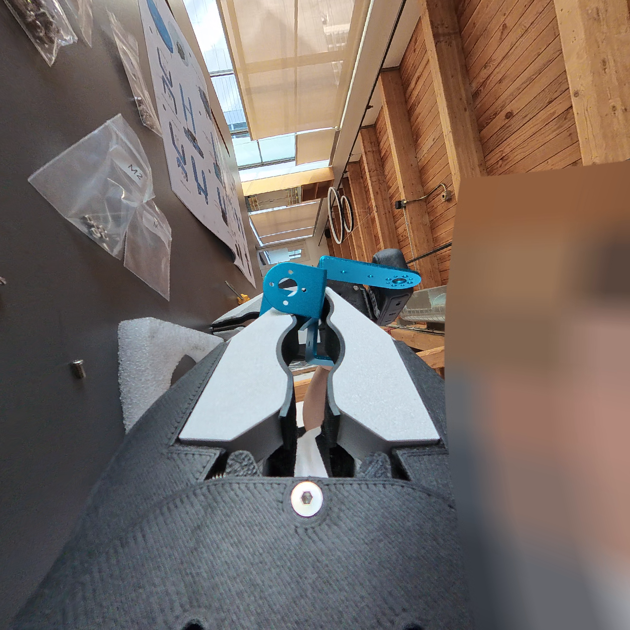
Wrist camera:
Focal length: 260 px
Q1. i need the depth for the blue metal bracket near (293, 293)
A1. ~12.1 cm

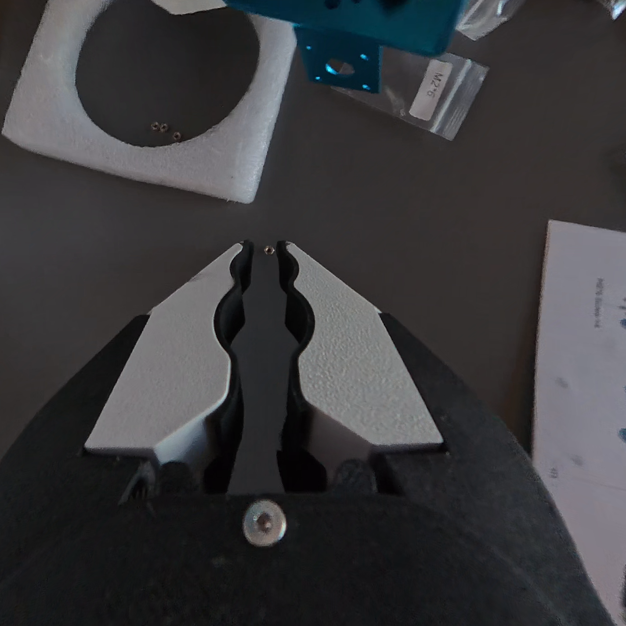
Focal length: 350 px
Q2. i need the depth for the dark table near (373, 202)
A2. ~16.3 cm

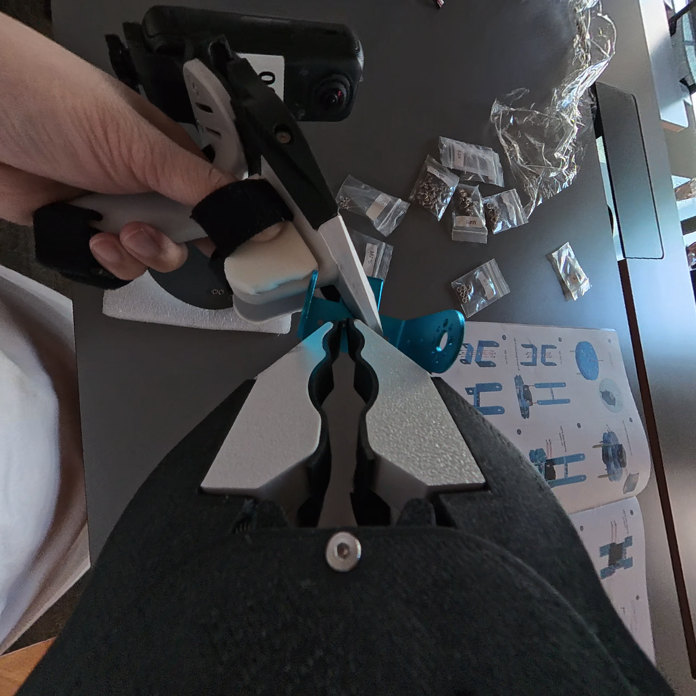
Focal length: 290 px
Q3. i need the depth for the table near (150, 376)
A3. ~19.6 cm

